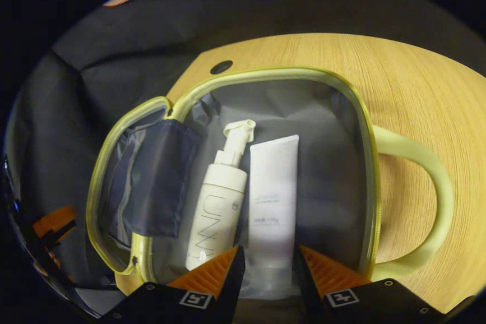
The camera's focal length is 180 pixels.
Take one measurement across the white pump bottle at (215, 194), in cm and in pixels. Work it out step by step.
True span ≈ 4.3 cm
Edge pixels: (200, 191), (243, 200)
Apparent span = √((243 − 200)² + (200 − 191)²) = 44 px
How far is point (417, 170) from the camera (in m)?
0.15
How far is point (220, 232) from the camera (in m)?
0.15
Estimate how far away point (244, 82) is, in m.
0.18
